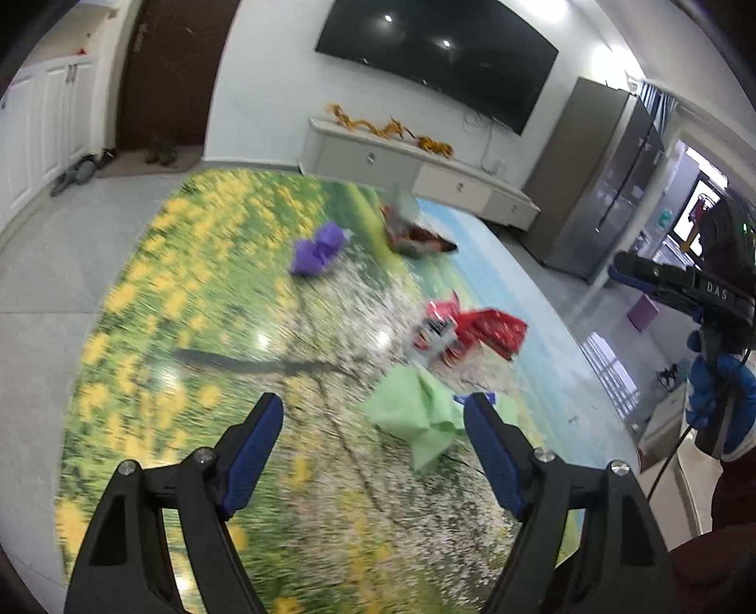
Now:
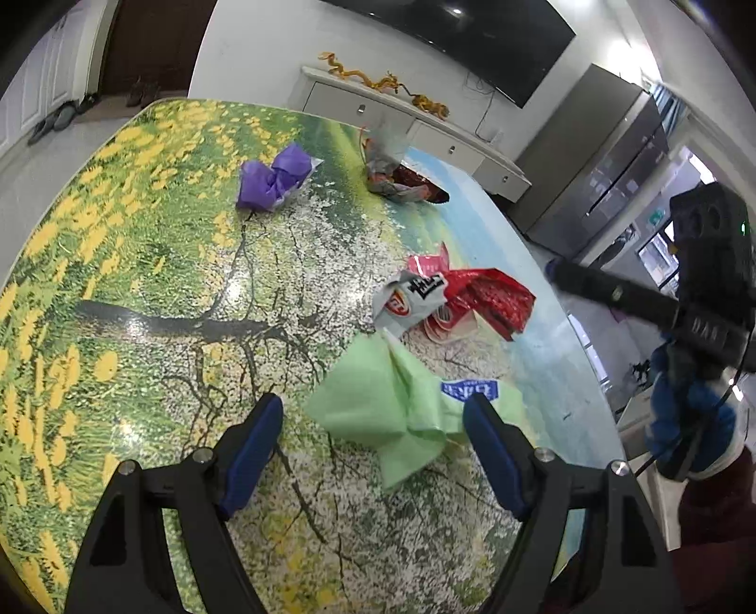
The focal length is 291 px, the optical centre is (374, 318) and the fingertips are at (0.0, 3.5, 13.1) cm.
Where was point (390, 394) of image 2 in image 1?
[417, 403]
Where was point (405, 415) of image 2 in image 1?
[428, 417]
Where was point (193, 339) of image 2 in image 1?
[277, 375]
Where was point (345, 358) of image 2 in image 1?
[385, 381]
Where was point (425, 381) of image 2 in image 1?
[442, 393]
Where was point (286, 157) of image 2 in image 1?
[325, 233]
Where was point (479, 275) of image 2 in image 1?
[481, 314]
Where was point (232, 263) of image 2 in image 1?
[296, 319]
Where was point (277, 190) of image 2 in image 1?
[322, 259]
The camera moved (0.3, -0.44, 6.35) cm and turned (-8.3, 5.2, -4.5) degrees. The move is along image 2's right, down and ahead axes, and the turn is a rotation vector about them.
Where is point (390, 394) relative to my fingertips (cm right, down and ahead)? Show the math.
Same point in image 1: (417, 403)
Lens distortion: small
Without the rotation = (417, 403) rotated by (8.3, -5.2, 4.5) degrees = (384, 360)
Parallax in y = 360 - 394 = -34 px
Pixels from centre = 360 - 318 = 42 px
Depth = (focal length * move down - pixels from centre * move ahead) / parallax = (291 * (-0.44) - 42 * 6.35) / (-34) = (-128.04 - 266.7) / (-34) = -394.74 / (-34) = 11.6 cm
Right of the camera = (x - centre x) * depth / focal length = (390 - 374) * 11.6 / 291 = 0.6 cm
Down from the camera = (y - centre y) * depth / focal length = (394 - 318) * 11.6 / 291 = 3.0 cm
Offset = (right, down, depth) - fingertips = (0.6, 3.0, 11.6) - (0.0, 3.5, 13.1) = (0.6, -0.5, -1.5) cm
If I closed now, would that point be between the fingertips? yes
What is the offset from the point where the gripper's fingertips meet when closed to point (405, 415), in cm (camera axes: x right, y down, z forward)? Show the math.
Same point in image 1: (428, 417)
Lens distortion: small
Without the rotation = (428, 417) rotated by (8.3, -5.2, 4.5) degrees = (394, 374)
Parallax in y = 374 - 415 = -41 px
Pixels from centre = 374 - 318 = 56 px
Depth = (focal length * move down - pixels from centre * move ahead) / parallax = (291 * (-0.44) - 56 * 6.35) / (-41) = (-128.04 - 355.6) / (-41) = -483.64 / (-41) = 11.8 cm
Right of the camera: about 1.3 cm
Down from the camera: about 4.1 cm
Offset = (right, down, depth) - fingertips = (1.3, 4.1, 11.8) - (0.0, 3.5, 13.1) = (1.3, 0.6, -1.3) cm
If I closed now, would that point be between the fingertips? yes
